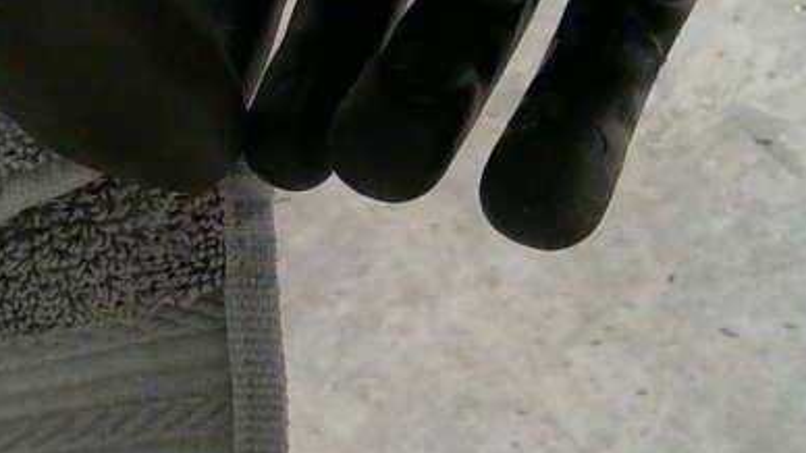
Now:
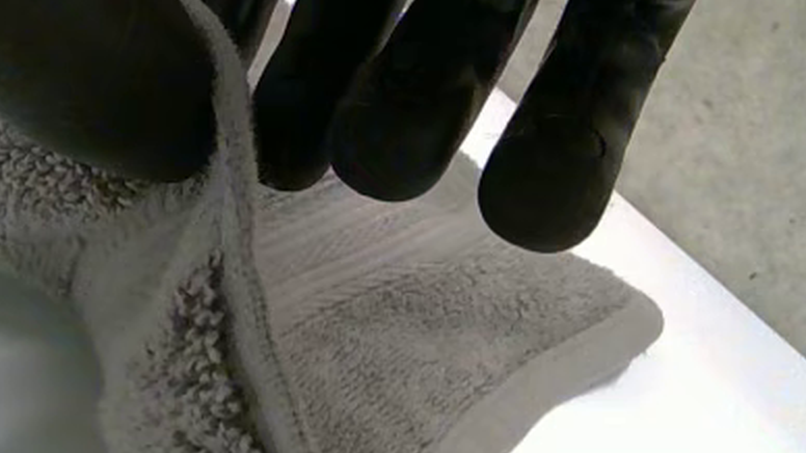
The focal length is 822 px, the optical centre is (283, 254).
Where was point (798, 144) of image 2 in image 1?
out of view
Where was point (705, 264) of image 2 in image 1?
out of view
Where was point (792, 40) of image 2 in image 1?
out of view
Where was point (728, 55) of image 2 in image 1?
out of view
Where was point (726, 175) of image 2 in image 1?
out of view
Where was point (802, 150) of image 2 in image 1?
out of view
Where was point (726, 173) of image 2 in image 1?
out of view
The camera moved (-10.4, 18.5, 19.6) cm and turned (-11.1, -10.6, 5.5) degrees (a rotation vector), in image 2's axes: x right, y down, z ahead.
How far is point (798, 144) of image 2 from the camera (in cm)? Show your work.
Same point in image 1: out of view, so can't triangulate
Estimated depth ≈ 54.0 cm
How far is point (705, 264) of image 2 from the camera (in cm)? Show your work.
Same point in image 1: out of view, so can't triangulate
Estimated depth ≈ 58.6 cm
